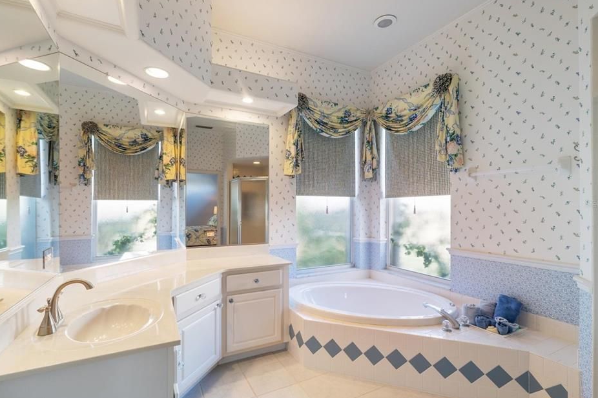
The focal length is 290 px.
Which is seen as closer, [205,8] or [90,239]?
[90,239]

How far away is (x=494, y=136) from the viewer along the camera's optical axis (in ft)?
7.59

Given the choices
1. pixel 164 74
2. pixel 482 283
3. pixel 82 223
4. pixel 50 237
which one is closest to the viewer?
pixel 50 237

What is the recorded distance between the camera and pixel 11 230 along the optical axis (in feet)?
3.22

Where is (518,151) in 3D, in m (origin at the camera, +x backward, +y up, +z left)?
(-2.17, 0.35, -1.62)

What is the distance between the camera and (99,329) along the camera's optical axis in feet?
4.50

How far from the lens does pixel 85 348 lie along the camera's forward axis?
0.99 m

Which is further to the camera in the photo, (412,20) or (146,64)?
(412,20)

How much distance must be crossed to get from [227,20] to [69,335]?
2.57m

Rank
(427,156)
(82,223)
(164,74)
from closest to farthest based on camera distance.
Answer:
(82,223) → (164,74) → (427,156)

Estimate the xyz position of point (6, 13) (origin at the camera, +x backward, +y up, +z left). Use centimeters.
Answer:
(-94, 61, 97)

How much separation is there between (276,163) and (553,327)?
2558 millimetres

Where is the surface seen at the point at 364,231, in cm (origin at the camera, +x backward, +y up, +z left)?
(-348, -40, -78)

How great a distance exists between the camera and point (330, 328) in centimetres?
223

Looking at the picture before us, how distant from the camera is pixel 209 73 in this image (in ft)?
7.12

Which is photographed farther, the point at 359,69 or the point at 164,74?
the point at 359,69

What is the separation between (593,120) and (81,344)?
253cm

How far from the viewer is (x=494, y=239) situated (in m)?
2.33

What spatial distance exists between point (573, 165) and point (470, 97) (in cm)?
94

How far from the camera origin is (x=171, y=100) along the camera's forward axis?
7.64 ft

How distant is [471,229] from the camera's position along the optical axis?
97.6 inches

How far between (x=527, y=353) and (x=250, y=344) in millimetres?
1911

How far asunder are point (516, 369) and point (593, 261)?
0.82 meters
